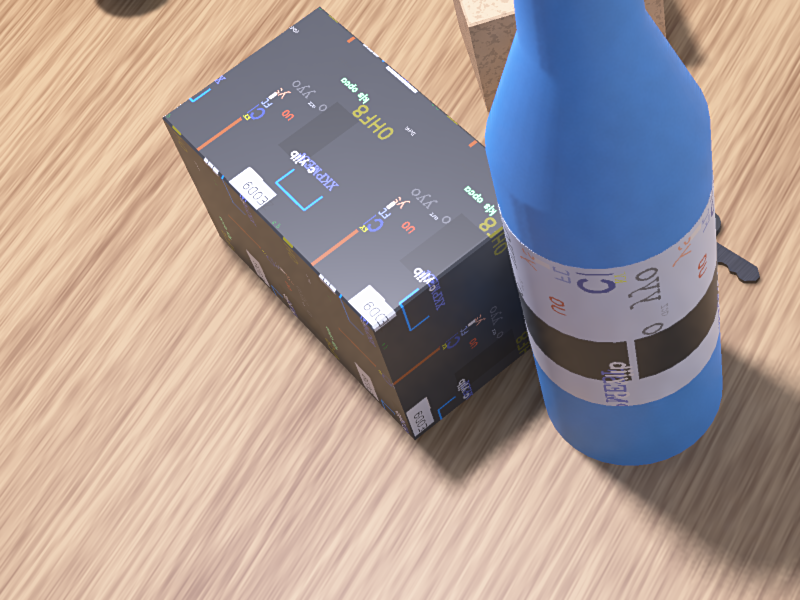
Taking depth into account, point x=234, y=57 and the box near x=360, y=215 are 17.7 cm apart.
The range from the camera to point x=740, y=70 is 60.2 cm.
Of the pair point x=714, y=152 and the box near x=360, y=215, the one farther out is point x=714, y=152.
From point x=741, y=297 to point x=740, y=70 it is 10.3 cm.
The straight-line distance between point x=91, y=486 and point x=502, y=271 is 16.6 cm.
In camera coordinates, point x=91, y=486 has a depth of 55.5 cm.
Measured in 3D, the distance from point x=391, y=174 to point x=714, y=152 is 13.8 cm.
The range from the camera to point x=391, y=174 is 51.3 cm.
